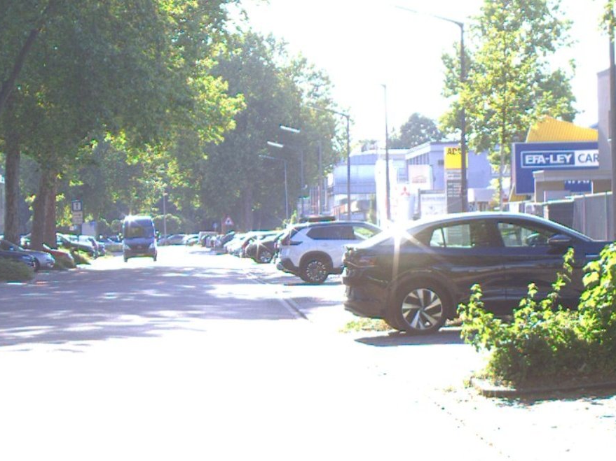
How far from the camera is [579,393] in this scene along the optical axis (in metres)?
19.5

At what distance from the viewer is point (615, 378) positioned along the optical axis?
1979 cm

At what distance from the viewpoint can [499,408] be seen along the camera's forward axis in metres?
19.2

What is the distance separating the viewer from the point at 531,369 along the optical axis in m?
20.3

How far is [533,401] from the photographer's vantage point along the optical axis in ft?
63.8
